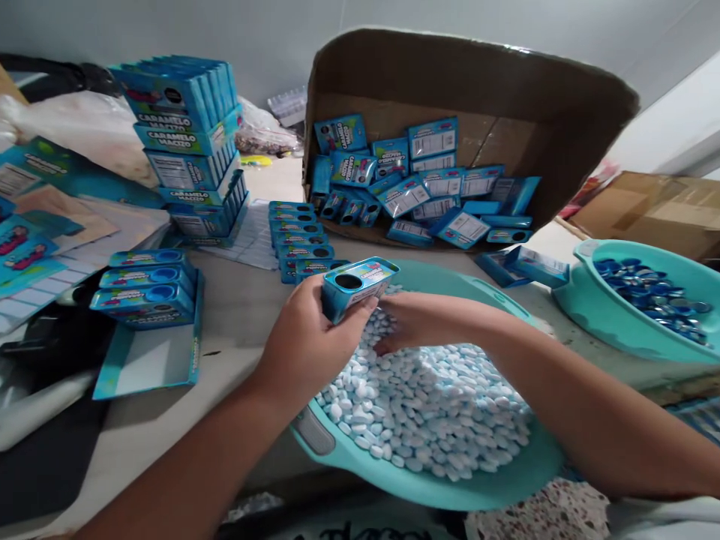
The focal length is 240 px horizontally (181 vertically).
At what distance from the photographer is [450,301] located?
24.0 centimetres

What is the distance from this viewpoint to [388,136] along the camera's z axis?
1.725ft

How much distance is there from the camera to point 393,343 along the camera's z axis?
0.873ft

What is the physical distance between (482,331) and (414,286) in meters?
0.181

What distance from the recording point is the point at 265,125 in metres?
0.659

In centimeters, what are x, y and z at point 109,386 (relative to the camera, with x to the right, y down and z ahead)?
(-28.7, 17.8, 24.0)

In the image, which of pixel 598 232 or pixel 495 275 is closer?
pixel 495 275

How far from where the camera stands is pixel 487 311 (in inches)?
8.81

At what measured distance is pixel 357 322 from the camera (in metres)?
0.199

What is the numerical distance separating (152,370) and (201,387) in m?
0.070

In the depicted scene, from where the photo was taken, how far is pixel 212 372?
11.09 inches

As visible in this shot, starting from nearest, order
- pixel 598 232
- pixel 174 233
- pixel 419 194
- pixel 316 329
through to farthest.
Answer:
pixel 316 329, pixel 174 233, pixel 419 194, pixel 598 232

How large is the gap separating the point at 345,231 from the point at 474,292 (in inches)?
11.11

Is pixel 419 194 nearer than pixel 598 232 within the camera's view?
Yes

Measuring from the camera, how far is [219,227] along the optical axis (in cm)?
38.6

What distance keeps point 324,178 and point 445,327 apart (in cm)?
38.6

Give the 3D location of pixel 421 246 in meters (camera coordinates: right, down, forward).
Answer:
(0.124, -0.065, 0.516)

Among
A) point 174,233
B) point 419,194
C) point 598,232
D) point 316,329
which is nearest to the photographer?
point 316,329

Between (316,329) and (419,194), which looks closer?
(316,329)

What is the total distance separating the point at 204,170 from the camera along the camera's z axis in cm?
31.7

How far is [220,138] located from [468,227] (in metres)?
0.477

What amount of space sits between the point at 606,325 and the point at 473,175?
1.472ft

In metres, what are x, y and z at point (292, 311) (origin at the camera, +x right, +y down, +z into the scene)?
(-0.055, 0.044, 0.185)
